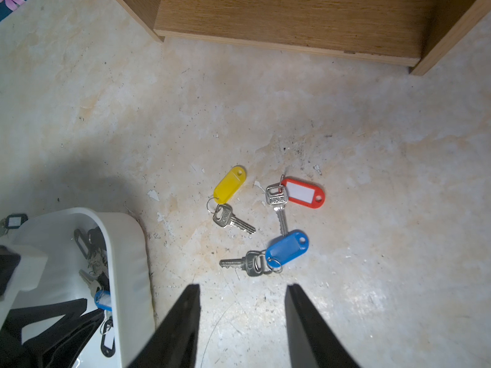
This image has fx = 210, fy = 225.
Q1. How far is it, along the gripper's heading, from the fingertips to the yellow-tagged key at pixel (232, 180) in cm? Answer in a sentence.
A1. Along the tool axis, the yellow-tagged key at pixel (232, 180) sits beyond the tool tip by 15.5 centimetres.

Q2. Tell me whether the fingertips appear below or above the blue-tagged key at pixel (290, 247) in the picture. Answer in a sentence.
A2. In the picture, the fingertips are below the blue-tagged key at pixel (290, 247).

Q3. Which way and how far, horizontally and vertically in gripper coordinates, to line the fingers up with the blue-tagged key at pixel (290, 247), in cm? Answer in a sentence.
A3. It's 5.8 centimetres right and 7.1 centimetres down in the gripper's frame.

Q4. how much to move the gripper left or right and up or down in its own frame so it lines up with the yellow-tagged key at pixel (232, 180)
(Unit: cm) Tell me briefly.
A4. You'd move 0.3 centimetres left and 2.4 centimetres down.

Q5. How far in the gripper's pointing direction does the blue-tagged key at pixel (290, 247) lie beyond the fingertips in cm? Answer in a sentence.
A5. Only counting the approach direction, the blue-tagged key at pixel (290, 247) is forward of the fingertip plane by 10.5 centimetres.

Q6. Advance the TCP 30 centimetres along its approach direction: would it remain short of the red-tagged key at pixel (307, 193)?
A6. No.

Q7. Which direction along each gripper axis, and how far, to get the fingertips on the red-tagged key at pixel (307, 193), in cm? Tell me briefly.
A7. Move 7.6 centimetres right, 2.4 centimetres down and 12.8 centimetres forward.

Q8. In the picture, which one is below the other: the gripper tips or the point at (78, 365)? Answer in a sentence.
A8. In the picture, the point at (78, 365) is below the gripper tips.

